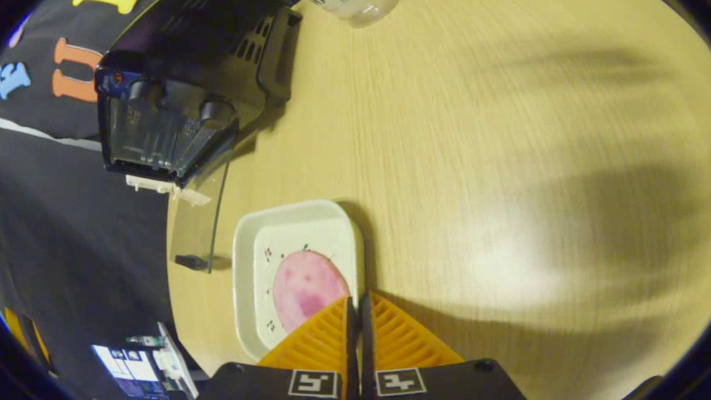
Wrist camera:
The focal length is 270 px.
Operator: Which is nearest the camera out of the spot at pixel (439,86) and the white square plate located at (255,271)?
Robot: the spot at pixel (439,86)
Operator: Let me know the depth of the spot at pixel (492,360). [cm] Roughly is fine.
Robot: approximately 6 centimetres
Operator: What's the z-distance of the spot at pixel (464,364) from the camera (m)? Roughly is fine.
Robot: approximately 0.06 metres
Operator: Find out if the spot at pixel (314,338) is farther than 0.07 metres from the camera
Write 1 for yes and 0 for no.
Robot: 1
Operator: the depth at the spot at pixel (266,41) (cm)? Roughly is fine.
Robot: approximately 24 centimetres
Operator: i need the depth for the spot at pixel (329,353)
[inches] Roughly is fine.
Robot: approximately 3 inches
